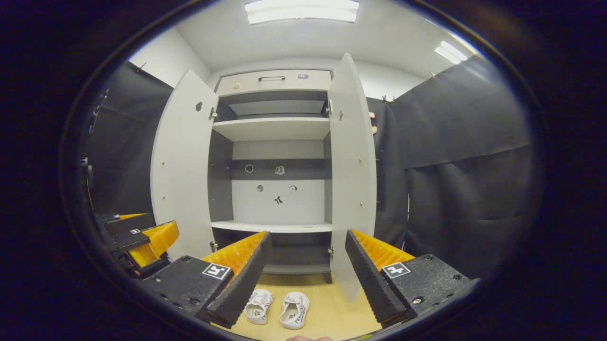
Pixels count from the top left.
point column 409, row 237 distance from point column 400, row 77 (m): 2.049
depth to point column 372, row 195 (m): 0.244
d(point column 256, row 140, point column 218, row 147) (m): 0.230
point column 336, row 212 distance from viewpoint (m): 0.443
